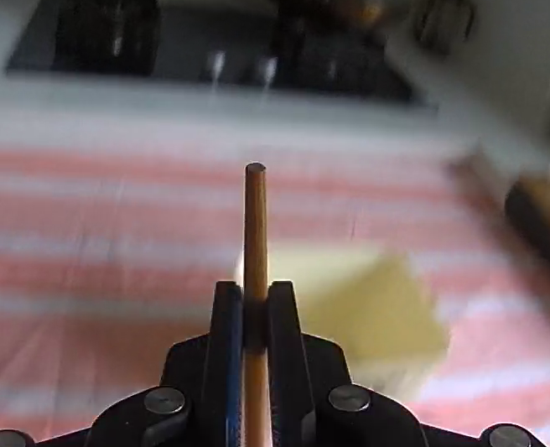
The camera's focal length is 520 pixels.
Of the surface at (219, 44) and the surface at (95, 3), is the latter farther from the camera? (Y/N)
=> N
How far is the surface at (444, 251) from me, looking through this camera? No need to be exact.
=> About 67 cm
How much distance separates the camera from the surface at (88, 251)? No need to be exact.
=> About 52 cm
Depth to the surface at (421, 17), please. No need to be exact.
=> About 126 cm
What's the z-distance of the surface at (0, 17) from the camera? No need to be exact.
=> About 81 cm
